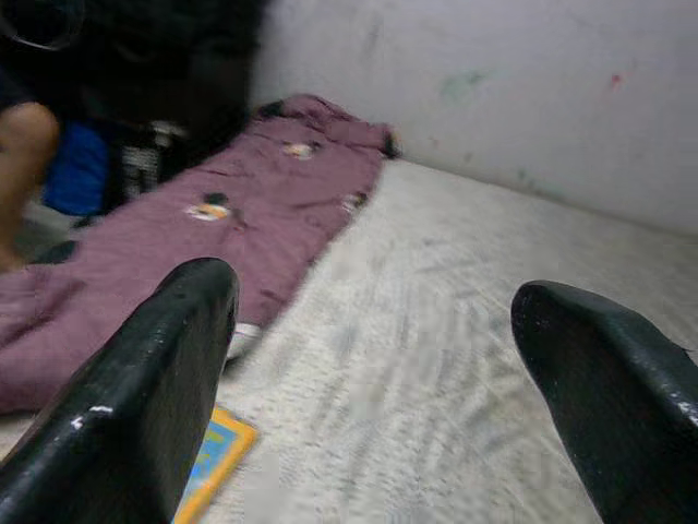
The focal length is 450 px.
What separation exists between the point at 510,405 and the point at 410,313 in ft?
0.71

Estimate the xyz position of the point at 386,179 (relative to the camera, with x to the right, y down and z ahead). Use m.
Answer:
(0.101, -0.238, 1.300)

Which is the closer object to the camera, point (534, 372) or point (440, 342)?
point (534, 372)

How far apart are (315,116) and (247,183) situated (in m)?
0.50

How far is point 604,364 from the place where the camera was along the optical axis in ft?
0.23

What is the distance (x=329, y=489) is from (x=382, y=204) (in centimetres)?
77.9

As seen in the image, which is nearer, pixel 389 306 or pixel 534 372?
pixel 534 372

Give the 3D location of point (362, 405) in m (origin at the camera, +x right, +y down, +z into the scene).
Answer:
(0.014, 0.186, 0.570)

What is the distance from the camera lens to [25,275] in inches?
24.60

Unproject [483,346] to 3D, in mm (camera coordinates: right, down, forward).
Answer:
(214, 139, 719)

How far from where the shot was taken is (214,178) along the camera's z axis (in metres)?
1.03

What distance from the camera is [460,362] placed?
0.67 metres

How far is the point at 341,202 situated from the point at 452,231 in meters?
0.28

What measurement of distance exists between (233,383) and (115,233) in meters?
0.40

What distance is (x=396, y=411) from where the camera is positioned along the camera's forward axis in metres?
0.57

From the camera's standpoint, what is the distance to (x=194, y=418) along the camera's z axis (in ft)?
0.26

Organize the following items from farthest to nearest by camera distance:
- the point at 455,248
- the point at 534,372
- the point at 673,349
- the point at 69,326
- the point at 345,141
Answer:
the point at 345,141
the point at 455,248
the point at 69,326
the point at 534,372
the point at 673,349

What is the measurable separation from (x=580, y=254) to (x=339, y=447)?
34.33 inches

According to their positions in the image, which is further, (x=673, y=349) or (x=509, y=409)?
(x=509, y=409)

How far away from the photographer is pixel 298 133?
1327mm

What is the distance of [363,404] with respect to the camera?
572mm

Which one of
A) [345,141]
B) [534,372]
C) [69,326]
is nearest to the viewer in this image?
[534,372]

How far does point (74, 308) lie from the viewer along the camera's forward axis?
0.55m
